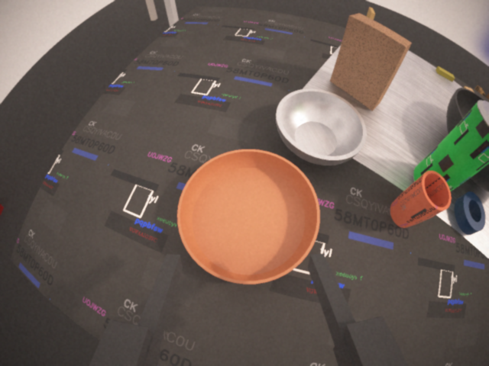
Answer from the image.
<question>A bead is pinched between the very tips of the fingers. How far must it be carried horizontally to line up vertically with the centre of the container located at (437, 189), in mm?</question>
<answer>approximately 183 mm</answer>
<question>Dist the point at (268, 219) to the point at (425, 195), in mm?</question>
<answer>approximately 147 mm</answer>
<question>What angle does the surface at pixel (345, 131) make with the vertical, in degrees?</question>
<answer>approximately 44°</answer>
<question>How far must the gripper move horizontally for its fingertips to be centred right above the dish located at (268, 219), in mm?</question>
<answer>approximately 48 mm</answer>
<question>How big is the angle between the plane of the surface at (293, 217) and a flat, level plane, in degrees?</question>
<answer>approximately 0°</answer>
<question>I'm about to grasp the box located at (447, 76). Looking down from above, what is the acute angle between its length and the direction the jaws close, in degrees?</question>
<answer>approximately 18°</answer>
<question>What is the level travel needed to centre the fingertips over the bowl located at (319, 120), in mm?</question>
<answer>approximately 165 mm</answer>
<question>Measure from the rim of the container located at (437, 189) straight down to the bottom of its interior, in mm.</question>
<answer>approximately 61 mm</answer>
